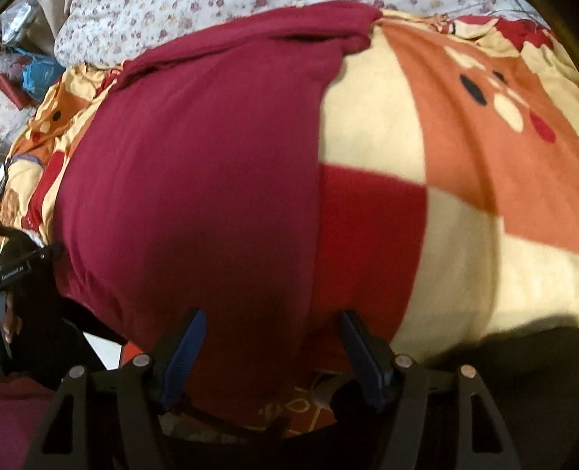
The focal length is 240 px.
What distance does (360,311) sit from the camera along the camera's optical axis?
0.114 metres

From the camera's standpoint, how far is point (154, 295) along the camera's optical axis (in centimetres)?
14.1

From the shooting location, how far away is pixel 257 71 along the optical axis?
15.8cm

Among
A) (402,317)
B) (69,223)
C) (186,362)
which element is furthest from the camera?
(69,223)

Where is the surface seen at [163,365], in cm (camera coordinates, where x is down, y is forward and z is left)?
(4.5, 6.6, 4.3)

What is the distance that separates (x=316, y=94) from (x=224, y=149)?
70 millimetres

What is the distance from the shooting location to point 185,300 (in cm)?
13.3

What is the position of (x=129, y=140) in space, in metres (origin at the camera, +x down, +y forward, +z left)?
(-0.090, 0.171, 0.144)

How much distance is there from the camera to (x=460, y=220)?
3.96 inches

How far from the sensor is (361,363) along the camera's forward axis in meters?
0.083

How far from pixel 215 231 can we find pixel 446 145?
0.143m

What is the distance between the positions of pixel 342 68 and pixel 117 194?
0.206m

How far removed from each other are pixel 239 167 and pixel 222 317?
0.086m

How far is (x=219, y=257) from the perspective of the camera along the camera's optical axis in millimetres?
126

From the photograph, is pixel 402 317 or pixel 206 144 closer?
pixel 402 317

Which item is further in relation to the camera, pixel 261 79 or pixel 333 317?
pixel 261 79

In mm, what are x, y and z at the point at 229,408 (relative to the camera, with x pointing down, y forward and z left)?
(122, 132, 40)

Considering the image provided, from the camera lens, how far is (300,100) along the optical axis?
0.136 metres

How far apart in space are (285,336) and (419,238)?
8.5cm

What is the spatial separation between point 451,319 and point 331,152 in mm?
113

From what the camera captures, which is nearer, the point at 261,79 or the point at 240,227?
the point at 240,227

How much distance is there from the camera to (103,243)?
0.523ft

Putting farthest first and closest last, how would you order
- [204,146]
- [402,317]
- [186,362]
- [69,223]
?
[69,223] > [204,146] > [402,317] > [186,362]
